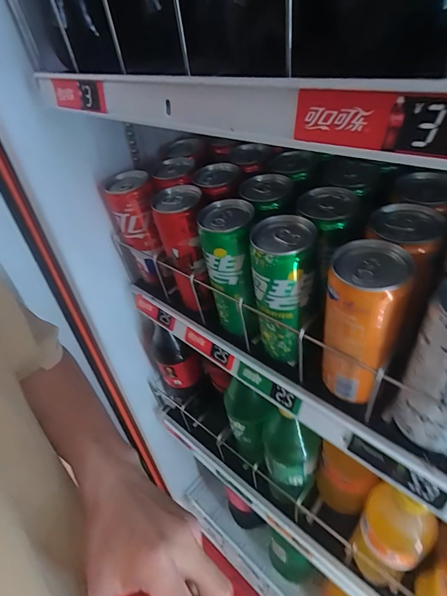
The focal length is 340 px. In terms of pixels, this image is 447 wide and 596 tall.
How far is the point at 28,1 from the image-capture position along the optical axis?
285 millimetres

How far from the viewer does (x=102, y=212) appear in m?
0.441

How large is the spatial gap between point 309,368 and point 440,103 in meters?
0.255

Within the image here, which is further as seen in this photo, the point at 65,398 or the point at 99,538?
the point at 65,398

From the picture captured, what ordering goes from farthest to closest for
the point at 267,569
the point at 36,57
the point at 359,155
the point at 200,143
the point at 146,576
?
the point at 267,569
the point at 200,143
the point at 36,57
the point at 146,576
the point at 359,155

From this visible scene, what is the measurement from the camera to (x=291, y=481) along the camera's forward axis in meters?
0.430

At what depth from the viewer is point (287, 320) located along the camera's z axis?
12.03 inches

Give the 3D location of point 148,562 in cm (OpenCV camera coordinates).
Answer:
(-5.4, 19.1, 24.5)

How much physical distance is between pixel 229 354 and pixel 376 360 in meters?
0.160

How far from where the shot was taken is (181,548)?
0.843 ft

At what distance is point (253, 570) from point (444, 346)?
0.787m

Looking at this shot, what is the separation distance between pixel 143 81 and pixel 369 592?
605mm

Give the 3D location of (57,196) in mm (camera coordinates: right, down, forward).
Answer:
(-209, -128, 430)

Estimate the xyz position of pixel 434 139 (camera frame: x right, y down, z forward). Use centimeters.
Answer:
(7.9, -6.0, 12.7)

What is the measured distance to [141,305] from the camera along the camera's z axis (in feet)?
1.546

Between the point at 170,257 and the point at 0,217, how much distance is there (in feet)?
0.748

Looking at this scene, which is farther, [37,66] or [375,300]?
[37,66]

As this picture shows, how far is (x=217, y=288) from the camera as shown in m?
0.346

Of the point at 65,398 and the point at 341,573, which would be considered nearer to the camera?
the point at 65,398

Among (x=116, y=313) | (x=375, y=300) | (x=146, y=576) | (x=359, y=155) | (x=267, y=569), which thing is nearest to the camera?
(x=359, y=155)

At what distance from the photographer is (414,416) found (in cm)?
26.2

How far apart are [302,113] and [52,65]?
0.914 feet

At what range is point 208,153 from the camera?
44.8 centimetres
